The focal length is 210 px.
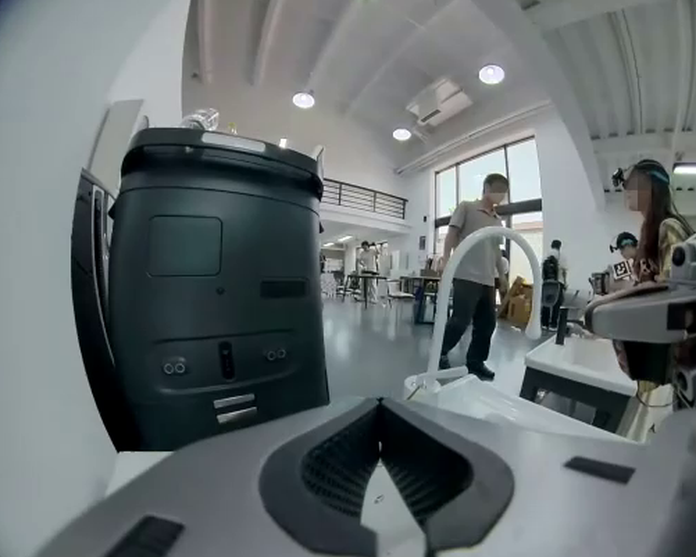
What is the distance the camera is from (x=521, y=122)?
3.180 meters

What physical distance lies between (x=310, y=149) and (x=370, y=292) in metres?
4.082

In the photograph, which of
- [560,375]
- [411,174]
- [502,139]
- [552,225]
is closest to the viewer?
[560,375]

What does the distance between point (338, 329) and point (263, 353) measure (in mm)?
2468

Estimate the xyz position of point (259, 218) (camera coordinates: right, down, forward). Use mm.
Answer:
(-204, -138, 465)

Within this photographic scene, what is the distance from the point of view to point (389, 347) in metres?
2.208

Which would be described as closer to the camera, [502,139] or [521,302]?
[521,302]

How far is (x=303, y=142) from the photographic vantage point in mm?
5035

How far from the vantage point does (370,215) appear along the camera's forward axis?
609.0cm

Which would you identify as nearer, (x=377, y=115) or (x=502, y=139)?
(x=502, y=139)

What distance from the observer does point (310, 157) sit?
1.556ft

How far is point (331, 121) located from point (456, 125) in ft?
10.703

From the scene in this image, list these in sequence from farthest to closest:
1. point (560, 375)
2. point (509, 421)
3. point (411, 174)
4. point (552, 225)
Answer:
point (411, 174) → point (552, 225) → point (560, 375) → point (509, 421)

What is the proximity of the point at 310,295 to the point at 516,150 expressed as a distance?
5881mm

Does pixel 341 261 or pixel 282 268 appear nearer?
pixel 282 268

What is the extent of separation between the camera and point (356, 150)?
5564mm

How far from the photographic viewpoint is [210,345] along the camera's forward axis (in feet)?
1.334

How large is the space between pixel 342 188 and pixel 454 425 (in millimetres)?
6150

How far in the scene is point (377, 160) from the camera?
586.3cm

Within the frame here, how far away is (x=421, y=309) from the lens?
3.126 metres

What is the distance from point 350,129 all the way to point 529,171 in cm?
470.2

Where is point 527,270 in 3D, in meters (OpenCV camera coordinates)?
(3.861, -0.255, 3.603)

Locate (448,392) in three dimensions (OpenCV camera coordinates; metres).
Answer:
(0.212, 0.245, 0.379)
